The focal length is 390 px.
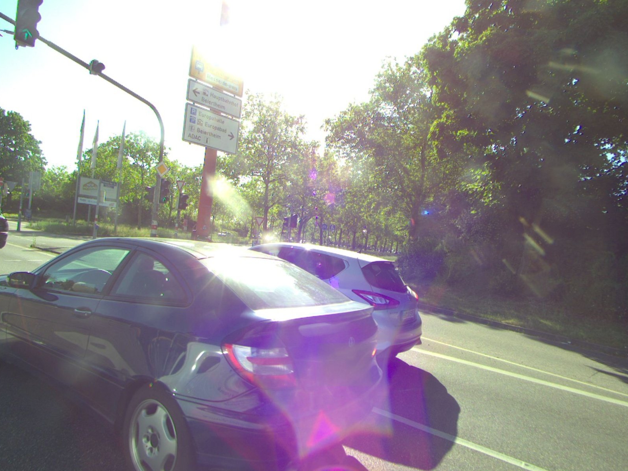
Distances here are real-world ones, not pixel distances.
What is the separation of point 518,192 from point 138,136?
1460 inches

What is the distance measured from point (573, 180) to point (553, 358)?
5.66 meters

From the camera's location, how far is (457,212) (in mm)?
15351

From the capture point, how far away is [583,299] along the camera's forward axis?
37.8 ft

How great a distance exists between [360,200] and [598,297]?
788 inches

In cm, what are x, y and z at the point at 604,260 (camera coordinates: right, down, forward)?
(910, 77, 1207)

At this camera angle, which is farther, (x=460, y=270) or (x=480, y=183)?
(x=480, y=183)

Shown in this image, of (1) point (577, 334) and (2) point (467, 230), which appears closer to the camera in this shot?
(1) point (577, 334)

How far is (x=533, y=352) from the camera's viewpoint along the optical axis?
7.71 meters

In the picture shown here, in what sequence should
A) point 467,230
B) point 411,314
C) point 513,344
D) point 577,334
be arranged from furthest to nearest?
1. point 467,230
2. point 577,334
3. point 513,344
4. point 411,314

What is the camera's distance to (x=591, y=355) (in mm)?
8145

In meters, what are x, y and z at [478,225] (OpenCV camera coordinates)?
(7.12, -0.43, 16.75)

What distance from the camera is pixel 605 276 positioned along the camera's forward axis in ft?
38.7

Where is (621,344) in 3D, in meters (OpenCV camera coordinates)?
(7.11, 2.42, 8.84)

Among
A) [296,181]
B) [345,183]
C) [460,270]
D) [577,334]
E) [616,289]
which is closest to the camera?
[577,334]

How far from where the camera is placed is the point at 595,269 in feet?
39.4

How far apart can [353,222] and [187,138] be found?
1900cm

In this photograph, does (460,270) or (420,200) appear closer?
(460,270)

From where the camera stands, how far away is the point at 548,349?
8.18 meters

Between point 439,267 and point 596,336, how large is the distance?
691cm

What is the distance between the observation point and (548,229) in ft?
57.4

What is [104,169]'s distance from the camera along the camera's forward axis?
5932 cm

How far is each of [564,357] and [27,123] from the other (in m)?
70.2
